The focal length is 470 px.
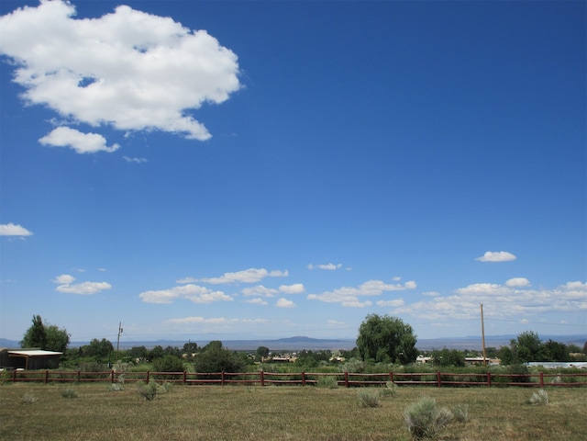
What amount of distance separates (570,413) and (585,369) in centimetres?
2049

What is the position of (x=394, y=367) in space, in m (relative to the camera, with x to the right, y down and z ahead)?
(7.00, 10.17, 32.47)

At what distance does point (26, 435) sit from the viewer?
12469 mm

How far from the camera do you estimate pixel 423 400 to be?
12.5 meters

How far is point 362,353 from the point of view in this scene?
5400cm

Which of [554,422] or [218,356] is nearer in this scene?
[554,422]

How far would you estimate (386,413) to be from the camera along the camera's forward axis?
15531 mm

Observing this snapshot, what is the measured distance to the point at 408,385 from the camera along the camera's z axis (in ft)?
86.5

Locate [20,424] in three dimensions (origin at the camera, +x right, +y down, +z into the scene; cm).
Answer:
(-823, 616, 1419)

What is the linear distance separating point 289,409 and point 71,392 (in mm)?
11563

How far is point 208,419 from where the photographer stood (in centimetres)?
1502

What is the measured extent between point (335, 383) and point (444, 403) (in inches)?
348

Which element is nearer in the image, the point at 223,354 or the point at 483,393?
the point at 483,393

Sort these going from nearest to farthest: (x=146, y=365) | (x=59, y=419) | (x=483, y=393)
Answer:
(x=59, y=419) → (x=483, y=393) → (x=146, y=365)

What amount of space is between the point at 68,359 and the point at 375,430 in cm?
6838

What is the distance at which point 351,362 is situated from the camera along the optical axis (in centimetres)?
3828

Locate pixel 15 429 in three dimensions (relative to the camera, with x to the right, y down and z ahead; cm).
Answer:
(-796, 596, 1344)

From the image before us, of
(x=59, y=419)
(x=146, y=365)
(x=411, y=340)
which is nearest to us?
(x=59, y=419)

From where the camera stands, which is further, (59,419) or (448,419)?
(59,419)

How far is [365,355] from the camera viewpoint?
175ft

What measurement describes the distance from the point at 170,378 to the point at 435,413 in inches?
927

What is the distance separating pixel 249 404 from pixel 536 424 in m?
10.3

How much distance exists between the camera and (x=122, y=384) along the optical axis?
27.1 m
